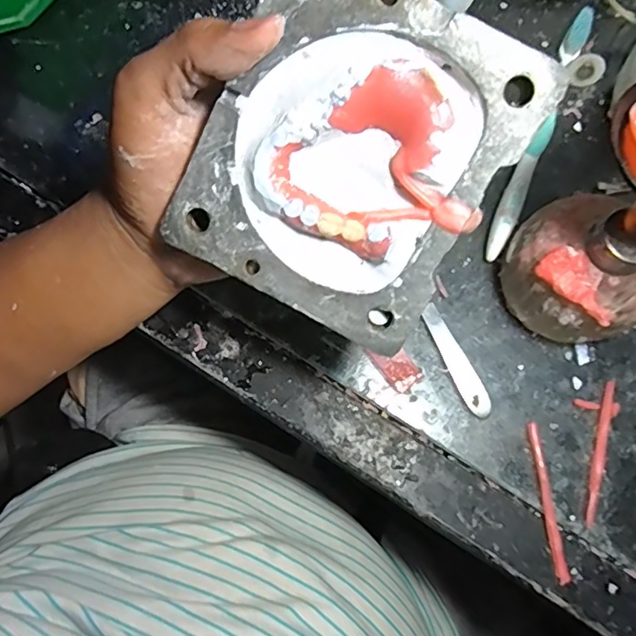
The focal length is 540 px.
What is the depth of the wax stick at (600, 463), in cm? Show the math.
Endpoints: (613, 381), (584, 524)
Real size ≈ 7.9 cm
Size in the image = sqrt((613 - 584)^2 + (524 - 381)^2) = 146 px
Distance = focal length * real size / size in the image = 540 * 7.9 / 146 = 29.2 cm
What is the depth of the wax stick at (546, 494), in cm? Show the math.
Endpoints: (529, 423), (565, 586)
Real size ≈ 8.8 cm
Size in the image = sqrt((565 - 529)^2 + (586 - 423)^2) = 167 px
Distance = focal length * real size / size in the image = 540 * 8.8 / 167 = 28.5 cm
